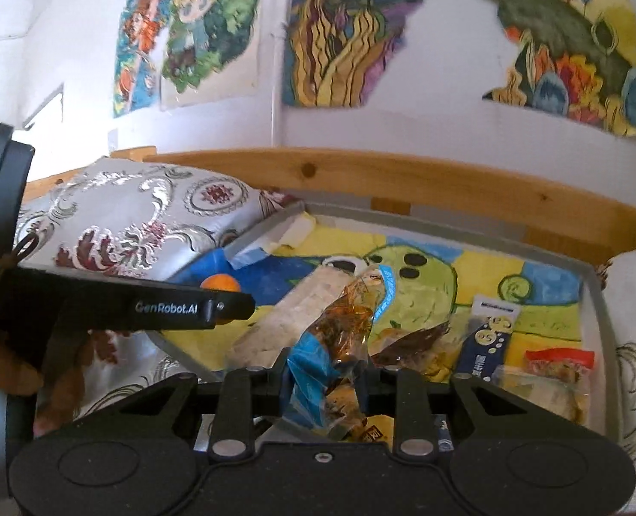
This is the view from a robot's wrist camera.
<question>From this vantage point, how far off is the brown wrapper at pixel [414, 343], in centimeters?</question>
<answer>19.9 cm</answer>
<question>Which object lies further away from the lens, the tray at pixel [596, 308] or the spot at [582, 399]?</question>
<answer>the tray at pixel [596, 308]</answer>
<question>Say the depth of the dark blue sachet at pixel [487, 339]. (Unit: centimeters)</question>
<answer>20.3 cm</answer>
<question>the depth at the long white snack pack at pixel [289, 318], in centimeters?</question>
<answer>22.1 cm</answer>
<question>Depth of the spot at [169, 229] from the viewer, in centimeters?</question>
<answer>31.6 cm</answer>
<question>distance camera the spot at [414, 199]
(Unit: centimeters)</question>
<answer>34.6 cm</answer>
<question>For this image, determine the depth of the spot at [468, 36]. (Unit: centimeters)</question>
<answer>30.1 cm</answer>
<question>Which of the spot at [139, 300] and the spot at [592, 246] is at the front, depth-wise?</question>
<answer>the spot at [139, 300]</answer>
